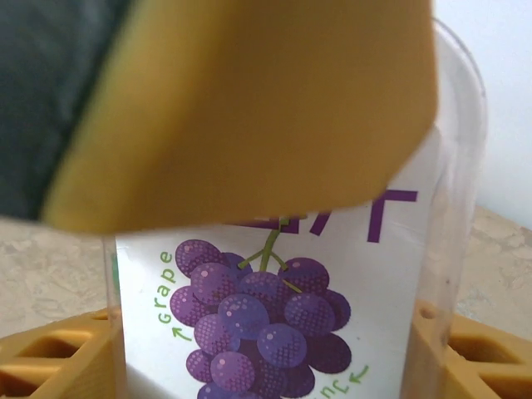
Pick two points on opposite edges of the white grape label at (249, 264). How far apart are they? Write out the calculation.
True span ≈ 5.0 cm
Opposite edges: (118, 264), (420, 264)
Apparent span = 420 - 118 = 302 px
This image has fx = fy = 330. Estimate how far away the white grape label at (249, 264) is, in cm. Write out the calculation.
Depth = focal length * true span / apparent span = 330 * 5.0 / 302 = 5.5 cm
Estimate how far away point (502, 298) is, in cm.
43.5
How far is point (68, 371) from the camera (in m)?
0.06
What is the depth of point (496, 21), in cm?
44.6
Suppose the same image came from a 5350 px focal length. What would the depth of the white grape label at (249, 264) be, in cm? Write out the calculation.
Depth = focal length * true span / apparent span = 5350 * 5.0 / 302 = 88.6 cm
